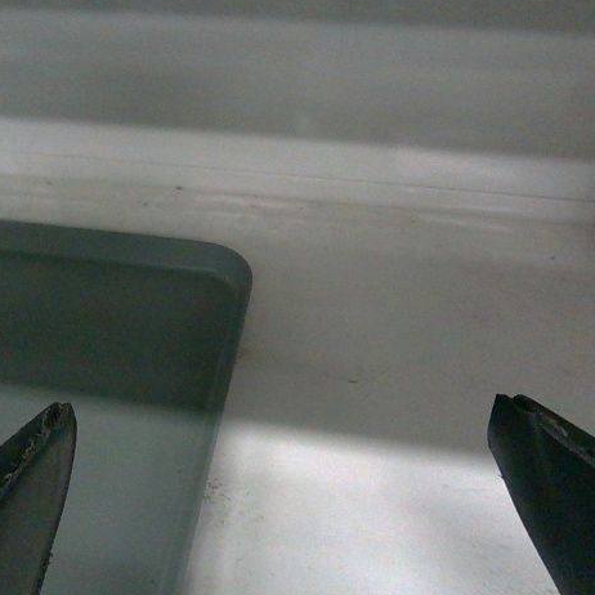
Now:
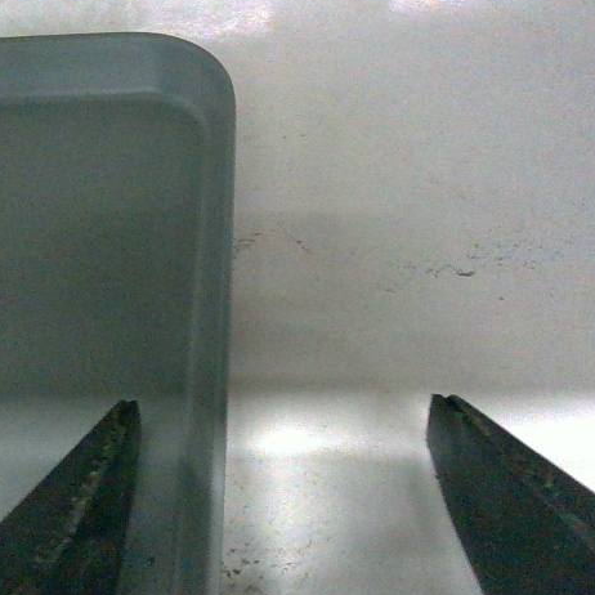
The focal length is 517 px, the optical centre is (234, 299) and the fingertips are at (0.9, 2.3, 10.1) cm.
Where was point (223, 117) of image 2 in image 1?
[245, 290]
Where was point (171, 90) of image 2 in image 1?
[221, 272]
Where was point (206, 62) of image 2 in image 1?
[242, 263]
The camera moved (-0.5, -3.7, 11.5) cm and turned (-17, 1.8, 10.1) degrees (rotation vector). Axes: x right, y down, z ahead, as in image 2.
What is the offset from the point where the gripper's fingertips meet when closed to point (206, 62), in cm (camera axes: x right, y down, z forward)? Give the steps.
Same point in image 1: (242, 263)
Lens distortion: too large to triangulate
Depth ≈ 14.8 cm
Right of the camera = (x - centre x) × depth / focal length = (206 - 234) × 14.8 / 517 = -0.8 cm
Down from the camera = (y - centre y) × depth / focal length = (62 - 299) × 14.8 / 517 = -6.8 cm
Offset = (right, down, depth) - fingertips = (-0.8, -6.8, 14.8) - (0.9, 2.3, 10.1) = (-1.7, -9.1, 4.7) cm
Between the fingers? no
